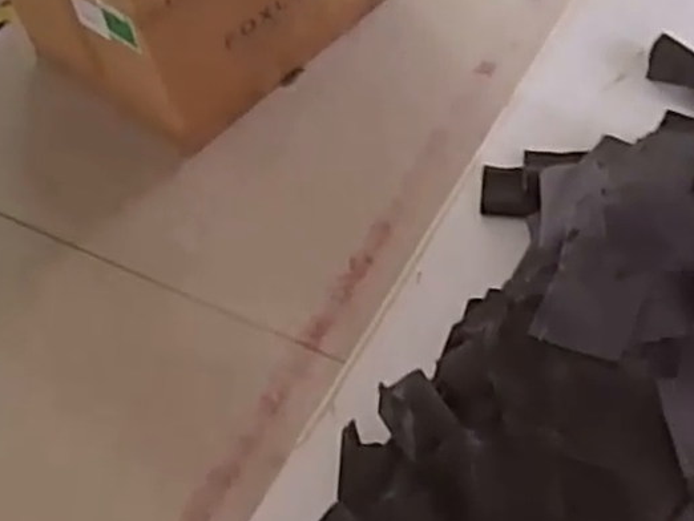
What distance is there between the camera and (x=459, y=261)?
684mm

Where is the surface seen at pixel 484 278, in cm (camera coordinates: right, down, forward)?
(9.9, 1.2, 67.4)

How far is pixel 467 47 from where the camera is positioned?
6.075 ft

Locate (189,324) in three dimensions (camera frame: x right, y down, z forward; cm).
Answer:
(-28.7, 11.6, 177.3)

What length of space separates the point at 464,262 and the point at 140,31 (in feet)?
3.614

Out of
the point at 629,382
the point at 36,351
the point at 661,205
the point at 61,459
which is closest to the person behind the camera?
the point at 629,382

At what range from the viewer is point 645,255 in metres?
0.571

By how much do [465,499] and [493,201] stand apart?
0.889 ft

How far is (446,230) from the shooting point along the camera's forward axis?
0.702m

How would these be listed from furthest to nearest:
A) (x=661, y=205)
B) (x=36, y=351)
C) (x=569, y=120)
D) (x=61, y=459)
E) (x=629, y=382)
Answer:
(x=36, y=351) > (x=61, y=459) > (x=569, y=120) > (x=661, y=205) > (x=629, y=382)

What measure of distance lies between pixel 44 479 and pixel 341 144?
79.6 centimetres

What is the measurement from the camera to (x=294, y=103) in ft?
6.201

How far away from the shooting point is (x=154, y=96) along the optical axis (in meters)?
1.721

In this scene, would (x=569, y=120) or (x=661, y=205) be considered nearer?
(x=661, y=205)

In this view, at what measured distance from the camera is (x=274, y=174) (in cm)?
187.0

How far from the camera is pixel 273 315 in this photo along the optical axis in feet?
5.717

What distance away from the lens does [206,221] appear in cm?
187.9

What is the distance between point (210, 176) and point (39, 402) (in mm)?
528

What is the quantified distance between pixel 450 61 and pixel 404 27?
177 millimetres

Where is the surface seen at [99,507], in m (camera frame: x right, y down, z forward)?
(-0.383, 0.381, 1.529)

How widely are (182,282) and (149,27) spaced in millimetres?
492

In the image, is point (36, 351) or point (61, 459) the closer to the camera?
point (61, 459)

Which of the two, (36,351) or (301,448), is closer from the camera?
(301,448)
